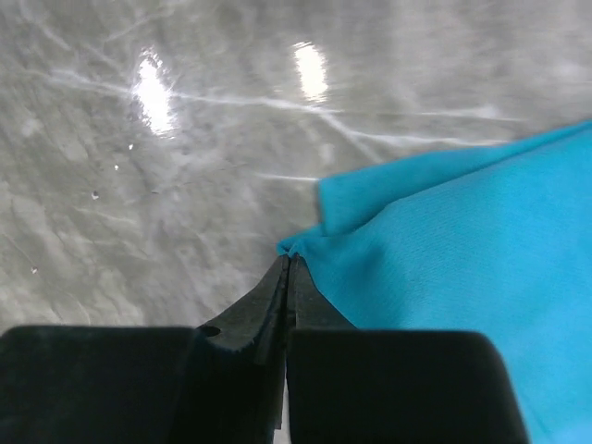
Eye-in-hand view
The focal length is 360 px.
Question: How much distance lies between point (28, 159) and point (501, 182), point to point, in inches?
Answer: I'd say 7.8 inches.

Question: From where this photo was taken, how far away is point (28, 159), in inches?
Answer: The camera is 5.7 inches from point (28, 159).

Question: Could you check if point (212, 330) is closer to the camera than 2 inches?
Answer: No.

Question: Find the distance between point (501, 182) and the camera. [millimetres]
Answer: Point (501, 182) sits about 157 millimetres away.

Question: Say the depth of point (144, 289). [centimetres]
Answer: I'd estimate 16.5 centimetres.

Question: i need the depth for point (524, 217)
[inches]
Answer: It's about 6.3 inches away.

